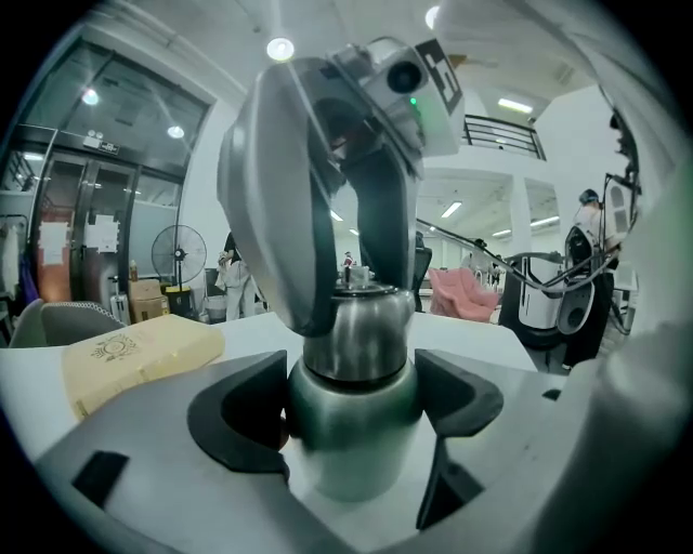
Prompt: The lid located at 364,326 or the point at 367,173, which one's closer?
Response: The lid located at 364,326 is closest.

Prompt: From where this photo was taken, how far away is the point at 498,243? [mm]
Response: It's 3704 mm away.

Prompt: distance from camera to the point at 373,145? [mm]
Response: The point at 373,145 sits about 88 mm away.

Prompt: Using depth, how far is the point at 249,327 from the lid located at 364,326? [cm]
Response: The distance is about 38.0 cm.

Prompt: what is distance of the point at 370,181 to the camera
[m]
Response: Its depth is about 0.104 m.

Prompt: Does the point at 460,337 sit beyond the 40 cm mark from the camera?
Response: Nope

